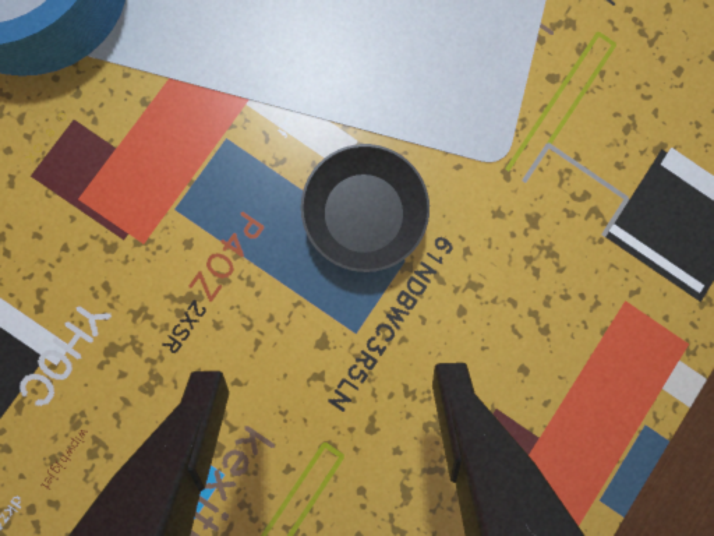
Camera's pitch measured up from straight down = 4 degrees
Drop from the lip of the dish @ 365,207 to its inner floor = 0.5in
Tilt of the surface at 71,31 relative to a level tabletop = 90 degrees
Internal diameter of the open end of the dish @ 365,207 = 2.1in
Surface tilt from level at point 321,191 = 56 degrees
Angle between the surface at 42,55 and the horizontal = 90 degrees
